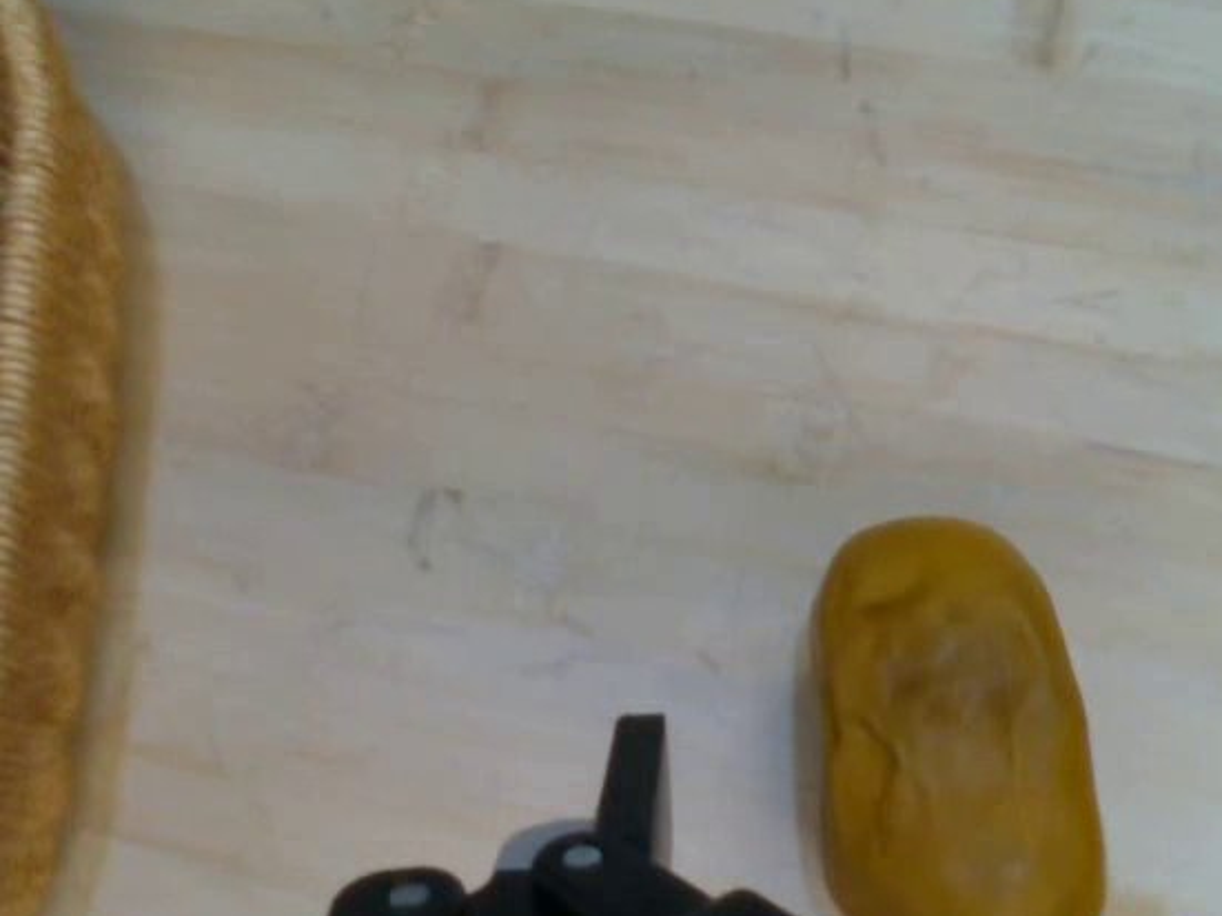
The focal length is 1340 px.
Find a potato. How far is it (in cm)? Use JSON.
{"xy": [954, 746], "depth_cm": 24.1}
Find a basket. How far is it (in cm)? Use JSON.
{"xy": [49, 500], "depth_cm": 31.0}
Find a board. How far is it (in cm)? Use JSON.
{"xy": [668, 322], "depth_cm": 34.4}
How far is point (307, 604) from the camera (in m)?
0.339
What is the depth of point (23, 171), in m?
0.295
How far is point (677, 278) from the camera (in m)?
0.346
